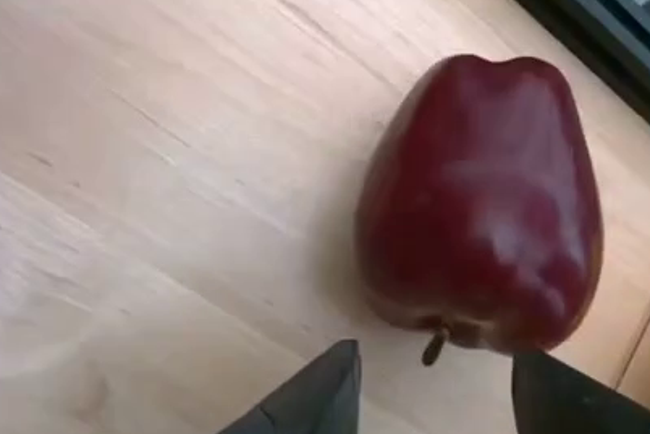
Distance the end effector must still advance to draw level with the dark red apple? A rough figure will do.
The along-axis distance from the fingertips to the dark red apple works out to 0.03 m.

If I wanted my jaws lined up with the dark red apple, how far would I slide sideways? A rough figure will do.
To be in line with the dark red apple, the fingertips should slide 0.01 m right.

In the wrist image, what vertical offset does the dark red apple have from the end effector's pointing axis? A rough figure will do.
In the gripper frame, the vertical correction needed to align with the dark red apple is 0.02 m up.

